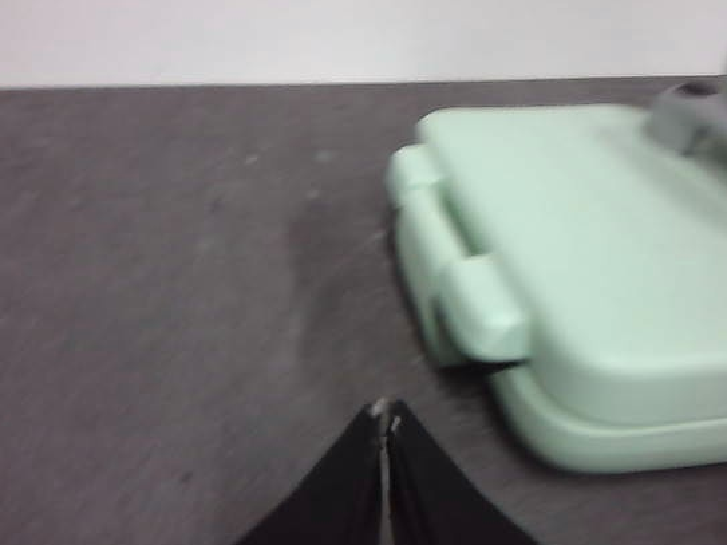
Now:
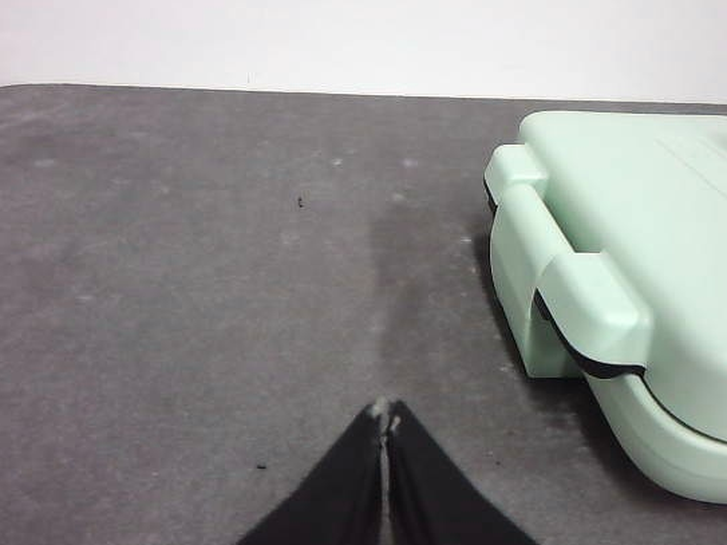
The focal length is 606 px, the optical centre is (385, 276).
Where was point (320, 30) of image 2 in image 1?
[227, 22]
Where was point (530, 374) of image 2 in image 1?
[437, 365]
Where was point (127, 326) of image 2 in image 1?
[45, 348]
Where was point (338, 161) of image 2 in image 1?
[251, 159]
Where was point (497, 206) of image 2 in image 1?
[397, 210]
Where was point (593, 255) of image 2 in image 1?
[483, 257]
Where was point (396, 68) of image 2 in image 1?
[308, 59]
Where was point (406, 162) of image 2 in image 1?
[319, 156]
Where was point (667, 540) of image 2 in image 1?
[555, 506]
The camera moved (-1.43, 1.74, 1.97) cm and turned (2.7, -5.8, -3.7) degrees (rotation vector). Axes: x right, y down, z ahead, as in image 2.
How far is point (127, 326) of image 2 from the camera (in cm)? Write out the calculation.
In image 1: (45, 348)
Lens distortion: small
With the camera's turn undone = (45, 348) rotated by (-2.7, 5.8, 3.7) degrees = (115, 354)
Shift in y = 354 - 326 = 28 px
Pixels from centre = 354 - 276 = 78 px
Depth = (focal length × move down - pixels from centre × move ahead) / shift = (606 × 1.74 - 78 × 1.97) / 28 = (1054.44 - 153.66) / 28 = 900.78 / 28 = 32.2 cm
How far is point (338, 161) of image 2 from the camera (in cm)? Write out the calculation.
In image 1: (251, 159)
Lens distortion: small
With the camera's turn undone = (251, 159) rotated by (-2.7, 5.8, 3.7) degrees = (322, 184)
Shift in y = 184 - 161 = 23 px
Pixels from centre = 184 - 276 = -92 px
Depth = (focal length × move down - pixels from centre × move ahead) / shift = (606 × 1.74 - (-92) × 1.97) / 23 = (1054.44 - (-181.24)) / 23 = 1235.68 / 23 = 53.7 cm
